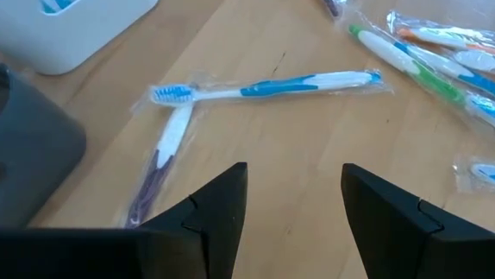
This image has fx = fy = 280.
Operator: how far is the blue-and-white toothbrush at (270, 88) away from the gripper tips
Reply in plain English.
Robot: The distance from the fingertips to the blue-and-white toothbrush at (270, 88) is 0.12 m.
